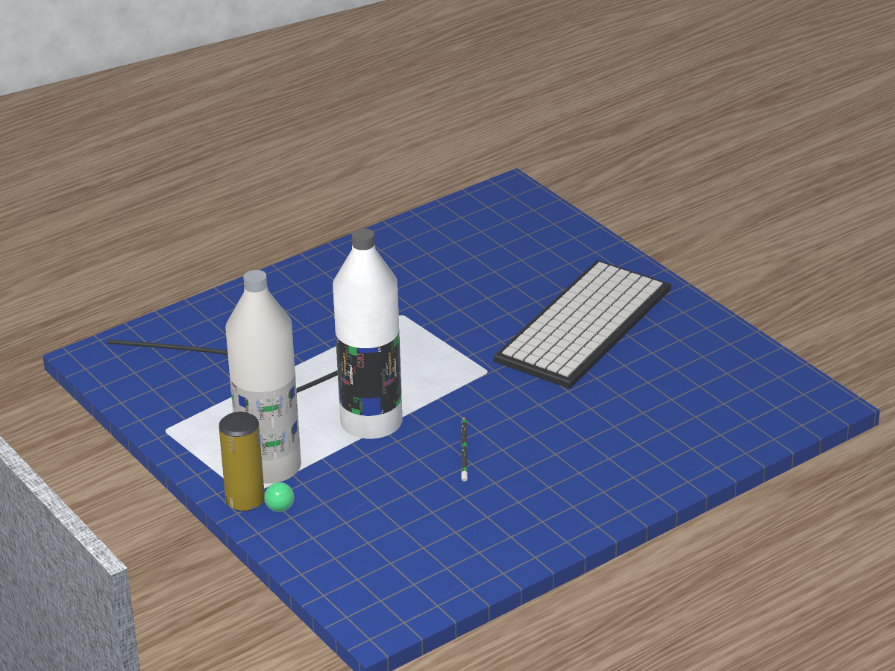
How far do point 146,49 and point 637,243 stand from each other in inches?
55.43

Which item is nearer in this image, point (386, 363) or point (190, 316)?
point (386, 363)

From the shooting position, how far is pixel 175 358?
3.500 metres

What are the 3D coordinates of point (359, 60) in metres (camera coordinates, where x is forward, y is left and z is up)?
(5.692, 0.212, 0.660)

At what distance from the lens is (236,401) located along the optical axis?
3.194 metres

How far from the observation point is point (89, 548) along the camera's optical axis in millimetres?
2637

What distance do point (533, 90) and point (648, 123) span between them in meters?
0.304

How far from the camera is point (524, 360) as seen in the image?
3451 mm

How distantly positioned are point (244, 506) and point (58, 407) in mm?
1453

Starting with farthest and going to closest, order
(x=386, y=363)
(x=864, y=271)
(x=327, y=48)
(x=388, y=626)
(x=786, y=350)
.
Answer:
(x=327, y=48)
(x=864, y=271)
(x=786, y=350)
(x=386, y=363)
(x=388, y=626)

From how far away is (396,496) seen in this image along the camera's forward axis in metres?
3.223

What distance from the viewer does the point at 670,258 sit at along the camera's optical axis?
4953 millimetres

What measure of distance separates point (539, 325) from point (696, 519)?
86.2 cm

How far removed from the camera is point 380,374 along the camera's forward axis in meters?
3.270

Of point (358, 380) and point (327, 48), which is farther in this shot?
point (327, 48)

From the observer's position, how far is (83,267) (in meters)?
4.967

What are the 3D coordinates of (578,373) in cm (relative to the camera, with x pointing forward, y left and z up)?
(342.7, -18.9, -5.4)
